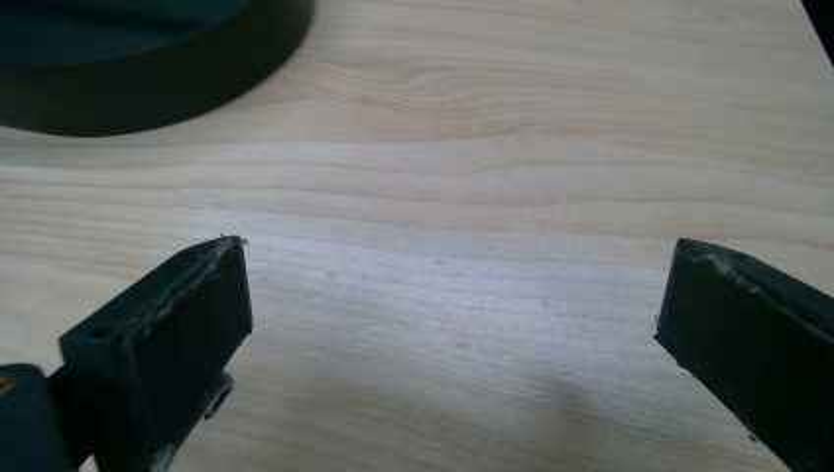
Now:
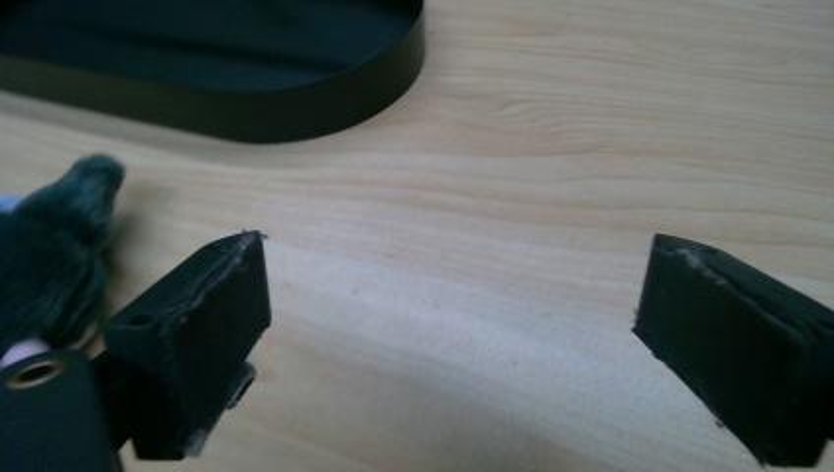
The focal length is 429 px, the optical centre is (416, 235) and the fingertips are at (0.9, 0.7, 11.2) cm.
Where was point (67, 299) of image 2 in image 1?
out of view
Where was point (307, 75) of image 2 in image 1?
[160, 38]
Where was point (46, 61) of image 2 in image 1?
out of view
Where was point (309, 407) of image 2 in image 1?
out of view
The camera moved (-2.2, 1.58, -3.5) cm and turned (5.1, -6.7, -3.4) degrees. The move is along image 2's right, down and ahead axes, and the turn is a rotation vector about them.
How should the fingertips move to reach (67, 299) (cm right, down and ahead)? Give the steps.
Same point in image 1: out of view, so can't triangulate
Depth ≈ 13.1 cm
Right of the camera ≈ -10.8 cm
Down from the camera ≈ 2.0 cm
Offset = (right, down, depth) - fingertips = (-10.8, 2.0, 13.1) - (0.9, 0.7, 11.2) = (-11.7, 1.3, 1.9) cm
Is that point where the fingertips would close? no
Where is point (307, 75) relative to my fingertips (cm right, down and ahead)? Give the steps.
Same point in image 1: (160, 38)
Lens distortion: small
With the camera's turn undone = (160, 38) rotated by (-5.1, 6.7, 3.4) degrees = (241, 80)
Shift in x = 241 - 307 = -66 px
Pixels from centre = 241 - 416 = -175 px
Depth = (focal length · move right - pixels from centre · move ahead) / shift = (429 · (-2.2) - (-175) · (-3.5)) / (-66) = (-943.8 - 612.5) / (-66) = -1556.3 / (-66) = 23.6 cm
Right of the camera = (x - centre x) · depth / focal length = (307 - 416) · 23.6 / 429 = -6.0 cm
Down from the camera = (y - centre y) · depth / focal length = (75 - 235) · 23.6 / 429 = -8.8 cm
Offset = (right, down, depth) - fingertips = (-6.0, -8.8, 23.6) - (0.9, 0.7, 11.2) = (-6.9, -9.5, 12.4) cm
Is that point where the fingertips would close? no
